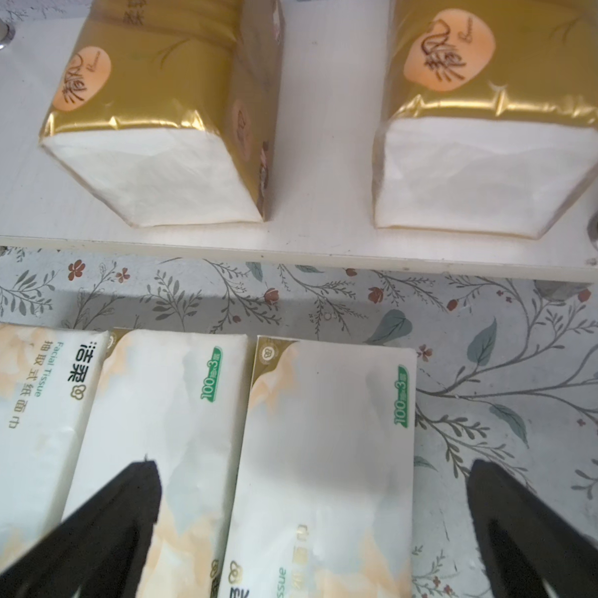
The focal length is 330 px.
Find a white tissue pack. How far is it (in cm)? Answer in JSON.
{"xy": [318, 538], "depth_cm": 14.9}
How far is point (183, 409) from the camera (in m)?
0.179
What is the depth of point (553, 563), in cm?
6.5
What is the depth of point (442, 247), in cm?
17.9
